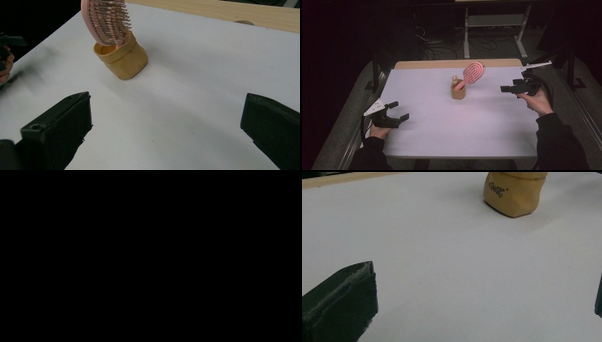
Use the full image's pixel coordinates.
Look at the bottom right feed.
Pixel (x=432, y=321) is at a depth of 0.179 m.
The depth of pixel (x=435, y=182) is 0.404 m.
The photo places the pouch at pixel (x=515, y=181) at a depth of 0.287 m.
